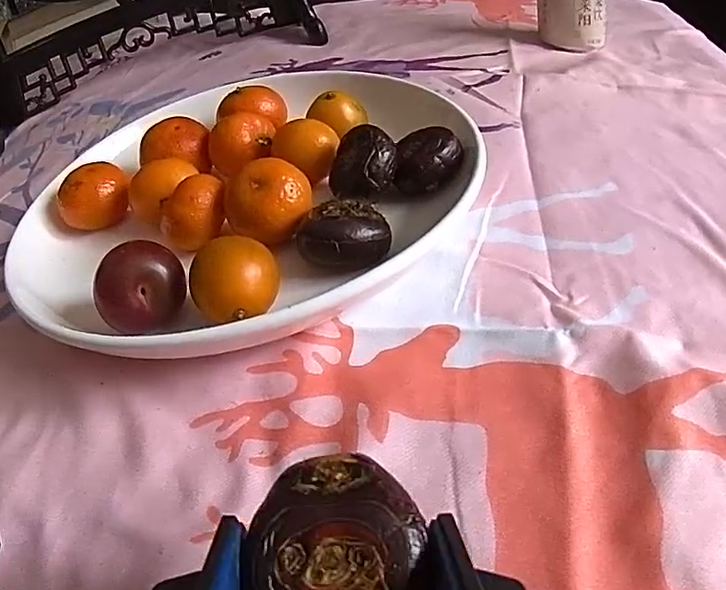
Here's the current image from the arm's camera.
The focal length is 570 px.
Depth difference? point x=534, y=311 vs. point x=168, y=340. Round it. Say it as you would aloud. three centimetres
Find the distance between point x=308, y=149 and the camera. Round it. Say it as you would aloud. twenty-nine centimetres
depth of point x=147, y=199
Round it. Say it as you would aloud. twenty-eight centimetres
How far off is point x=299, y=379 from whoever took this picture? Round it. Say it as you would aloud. twenty-one centimetres
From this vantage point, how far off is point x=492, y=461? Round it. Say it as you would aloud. eighteen centimetres
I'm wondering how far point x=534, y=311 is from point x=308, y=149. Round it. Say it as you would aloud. fourteen centimetres
